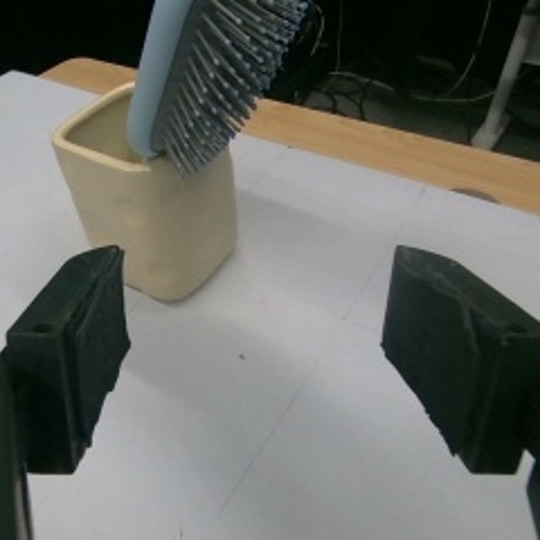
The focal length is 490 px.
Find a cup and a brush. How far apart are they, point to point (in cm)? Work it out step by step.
Cup: pixel (151, 212), depth ≈ 25.8 cm
Brush: pixel (214, 68), depth ≈ 19.1 cm
Gap across the image ≈ 5.9 cm
Depth gap = 25.8 − 19.1 = 6.7 cm
Straight-line distance = √(gap across the image² + depth gap²) = √(5.9² + 6.7²) = 8.9 cm
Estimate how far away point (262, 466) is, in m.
0.239
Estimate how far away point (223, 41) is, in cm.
18.5
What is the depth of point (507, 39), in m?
1.363
